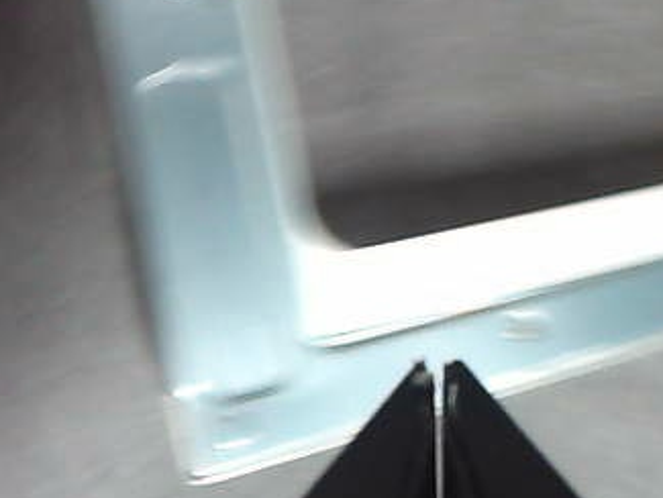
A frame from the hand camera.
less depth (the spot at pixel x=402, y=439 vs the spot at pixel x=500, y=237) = the spot at pixel x=402, y=439
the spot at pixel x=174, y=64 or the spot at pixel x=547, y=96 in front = the spot at pixel x=174, y=64
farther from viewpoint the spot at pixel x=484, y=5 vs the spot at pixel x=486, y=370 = the spot at pixel x=484, y=5
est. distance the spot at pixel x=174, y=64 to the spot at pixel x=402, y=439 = 12 cm
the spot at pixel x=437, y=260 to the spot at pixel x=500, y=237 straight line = 2 cm
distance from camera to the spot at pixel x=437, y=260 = 22 cm
